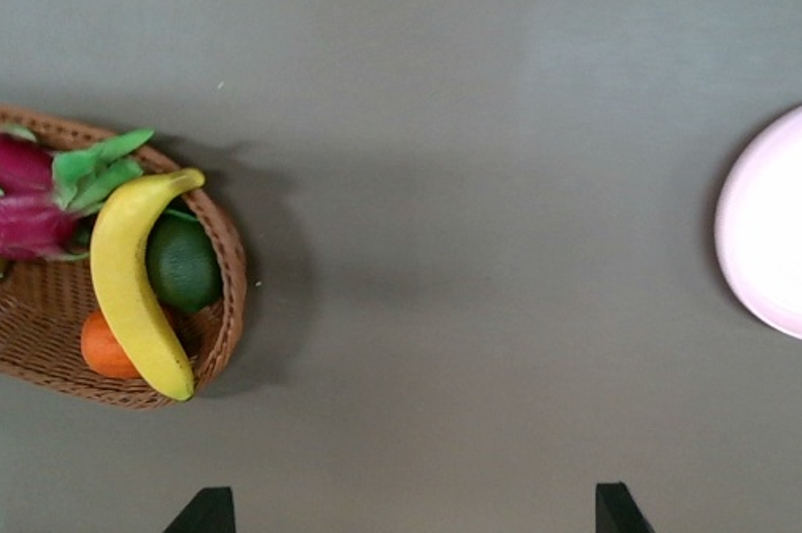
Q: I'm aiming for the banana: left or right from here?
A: left
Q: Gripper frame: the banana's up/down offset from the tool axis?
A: 0.4 centimeters up
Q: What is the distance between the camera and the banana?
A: 47.3 centimeters
